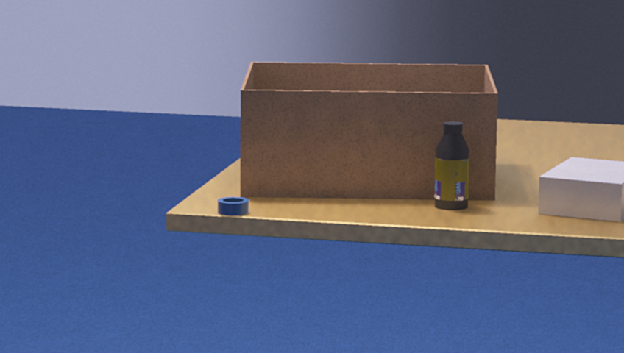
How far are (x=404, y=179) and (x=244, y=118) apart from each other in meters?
0.268

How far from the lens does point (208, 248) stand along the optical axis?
6096mm

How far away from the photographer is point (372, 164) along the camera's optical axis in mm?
3407

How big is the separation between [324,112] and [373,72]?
0.306m

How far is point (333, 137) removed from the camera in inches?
133.86

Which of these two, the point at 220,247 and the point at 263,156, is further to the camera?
the point at 220,247

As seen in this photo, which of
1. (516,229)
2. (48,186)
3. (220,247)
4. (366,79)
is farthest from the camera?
(48,186)

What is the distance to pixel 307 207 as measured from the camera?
3.349 m

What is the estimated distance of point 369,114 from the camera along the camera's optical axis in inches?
133.52

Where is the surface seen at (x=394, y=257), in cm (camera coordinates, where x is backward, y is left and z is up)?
(-602.2, -22.7, -22.3)

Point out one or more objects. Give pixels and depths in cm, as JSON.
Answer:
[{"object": "bottle", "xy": [452, 168], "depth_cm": 332.7}]

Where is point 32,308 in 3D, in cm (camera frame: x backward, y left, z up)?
(-544.9, 69.9, -33.1)

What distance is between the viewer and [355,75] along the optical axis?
12.067ft

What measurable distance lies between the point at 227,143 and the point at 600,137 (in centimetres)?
379.1

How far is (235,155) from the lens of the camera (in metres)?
7.451

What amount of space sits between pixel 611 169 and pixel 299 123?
0.489 meters

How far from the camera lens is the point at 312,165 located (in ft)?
11.187

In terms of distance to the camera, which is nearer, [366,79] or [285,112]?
[285,112]
